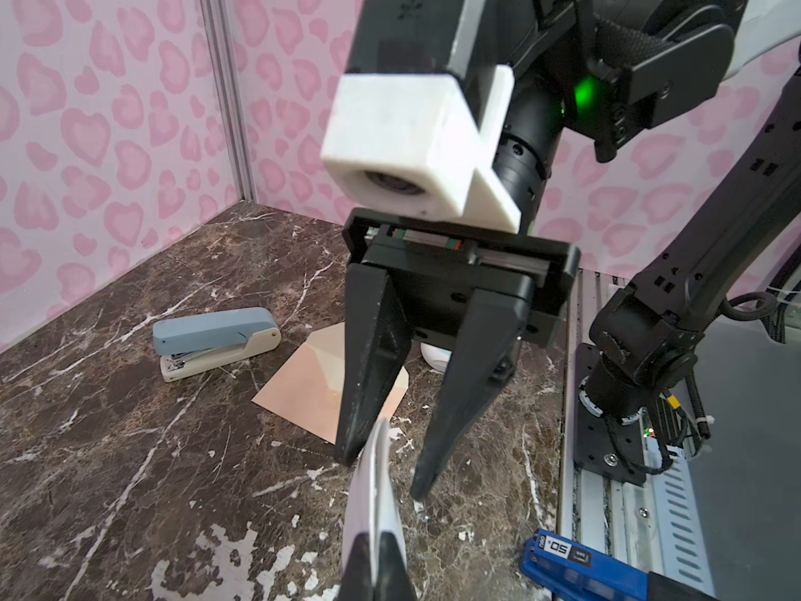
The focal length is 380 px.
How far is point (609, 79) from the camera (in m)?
0.165
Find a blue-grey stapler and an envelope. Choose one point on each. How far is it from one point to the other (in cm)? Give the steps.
Blue-grey stapler: at (201, 343), depth: about 46.7 cm
Envelope: at (298, 395), depth: about 47.3 cm
Offset across the image: about 13.3 cm
Depth offset = 47.3 - 46.7 = 0.6 cm
Straight-line distance = sqrt(offset across the image^2 + depth offset^2) = sqrt(13.3^2 + 0.6^2) = 13.3 cm
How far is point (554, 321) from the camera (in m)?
0.167
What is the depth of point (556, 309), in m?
0.166
